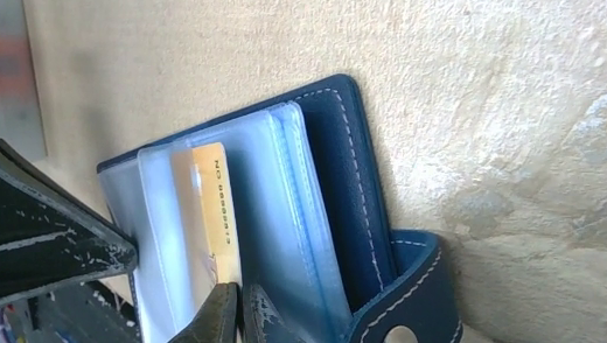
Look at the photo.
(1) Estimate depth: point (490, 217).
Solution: Maybe 4.4 inches.
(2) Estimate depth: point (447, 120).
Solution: Maybe 4.5 inches.
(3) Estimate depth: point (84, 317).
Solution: Maybe 12.0 inches.
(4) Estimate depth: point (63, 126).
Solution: Maybe 10.3 inches.
